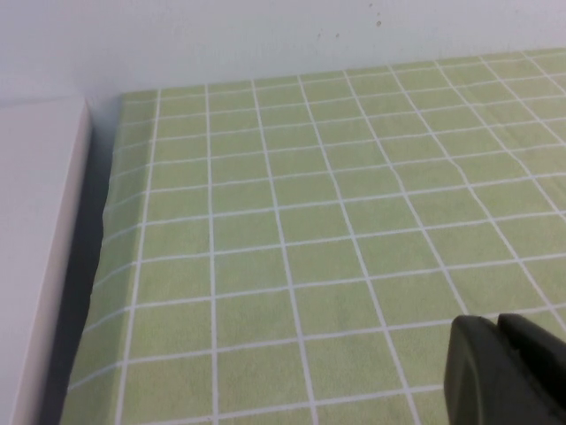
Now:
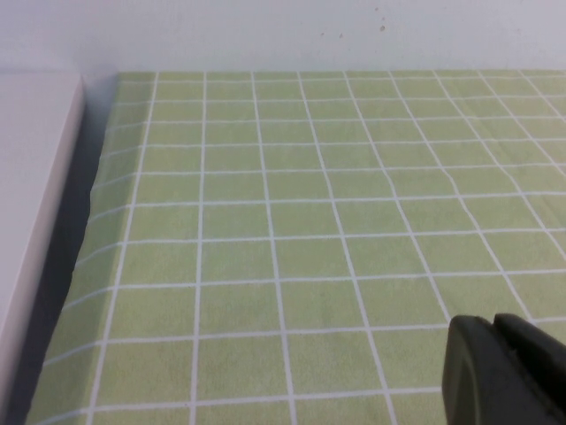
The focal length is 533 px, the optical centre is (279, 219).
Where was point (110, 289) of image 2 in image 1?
[127, 309]
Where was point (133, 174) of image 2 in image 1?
[143, 193]
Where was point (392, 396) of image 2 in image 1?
[413, 394]
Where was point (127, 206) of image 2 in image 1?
[139, 225]
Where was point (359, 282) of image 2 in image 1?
[373, 281]
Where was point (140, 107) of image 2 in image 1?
[145, 125]
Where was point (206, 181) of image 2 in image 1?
[214, 193]
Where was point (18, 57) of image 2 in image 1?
[23, 88]
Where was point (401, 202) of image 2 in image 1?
[410, 197]
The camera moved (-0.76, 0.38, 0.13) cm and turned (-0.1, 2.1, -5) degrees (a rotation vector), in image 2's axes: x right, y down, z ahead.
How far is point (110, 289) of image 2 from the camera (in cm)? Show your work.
Match in image 1: (127, 309)
Lens distortion: small
Corrected for the turn = (127, 309) rotated by (0.1, -2.1, 5) degrees = (98, 294)
Disparity in x = 98 - 110 = -12 px
Pixels from centre = 98 - 279 = -181 px
Depth = (focal length × move right - pixels from centre × move ahead) / disparity = (533 × (-0.76) - (-181) × 0.13) / (-12) = (-405.08 - (-23.53)) / (-12) = -381.55 / (-12) = 31.8 cm
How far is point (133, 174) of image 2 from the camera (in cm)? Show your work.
Match in image 1: (143, 193)
Lens distortion: small
Corrected for the turn = (143, 193) rotated by (0.1, -2.1, 5) degrees = (125, 179)
Disparity in x = 125 - 133 = -8 px, too small to triangulate
Depth by eye ≈ 41.4 cm
